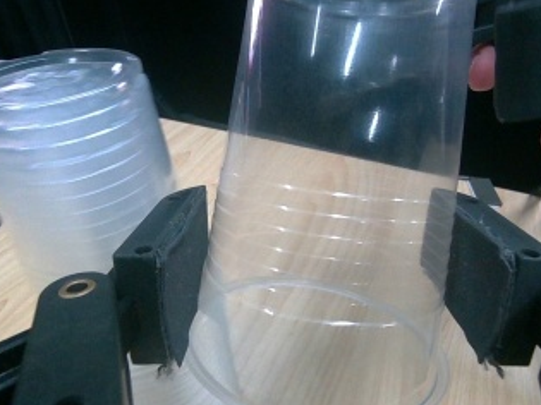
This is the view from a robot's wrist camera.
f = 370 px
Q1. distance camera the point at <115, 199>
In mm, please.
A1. 107 mm.

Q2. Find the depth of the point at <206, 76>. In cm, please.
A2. 152.3 cm from the camera.

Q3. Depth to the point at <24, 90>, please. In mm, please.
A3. Its depth is about 99 mm.

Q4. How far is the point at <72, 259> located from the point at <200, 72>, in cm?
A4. They're about 152.6 cm apart.

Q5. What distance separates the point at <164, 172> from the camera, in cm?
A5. The point at <164, 172> sits about 10.9 cm away.

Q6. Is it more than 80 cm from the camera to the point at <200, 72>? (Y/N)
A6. Y

